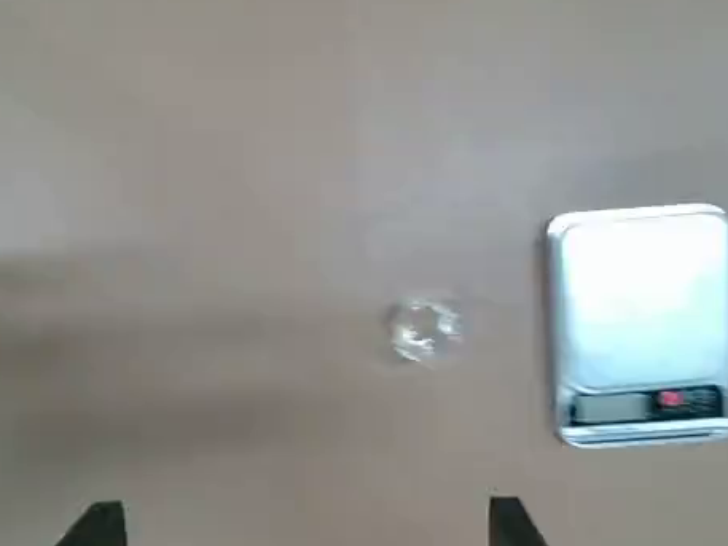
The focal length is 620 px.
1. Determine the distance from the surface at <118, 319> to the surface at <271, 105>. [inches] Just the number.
9.2
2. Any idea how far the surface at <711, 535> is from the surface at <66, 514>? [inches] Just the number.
23.3
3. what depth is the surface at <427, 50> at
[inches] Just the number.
21.1
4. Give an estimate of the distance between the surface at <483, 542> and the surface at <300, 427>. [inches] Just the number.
7.8
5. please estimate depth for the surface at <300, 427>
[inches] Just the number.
21.8
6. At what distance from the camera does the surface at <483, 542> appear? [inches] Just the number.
21.9
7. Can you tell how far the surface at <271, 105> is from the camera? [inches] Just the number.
21.2
